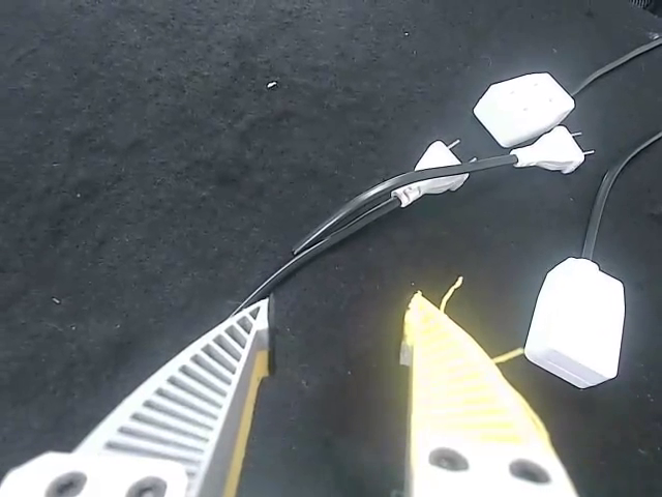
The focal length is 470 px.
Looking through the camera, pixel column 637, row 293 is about 8.8 in away.
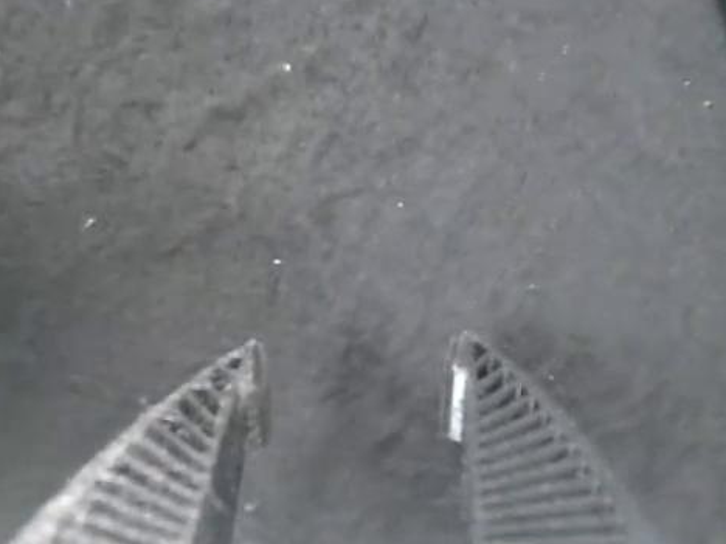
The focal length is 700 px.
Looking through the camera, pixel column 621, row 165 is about 5.8 in away.
